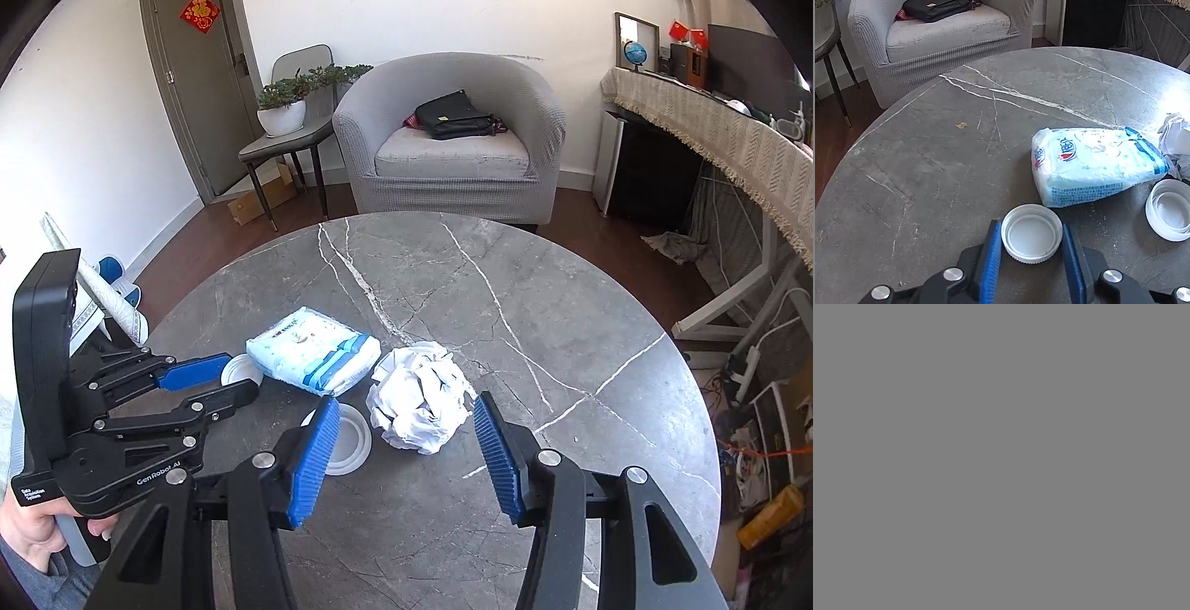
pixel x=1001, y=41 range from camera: 90.1 cm
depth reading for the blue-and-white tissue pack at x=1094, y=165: 12.1 cm
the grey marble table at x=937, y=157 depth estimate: 17.0 cm
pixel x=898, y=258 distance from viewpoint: 12.1 cm
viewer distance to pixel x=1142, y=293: 6.0 cm
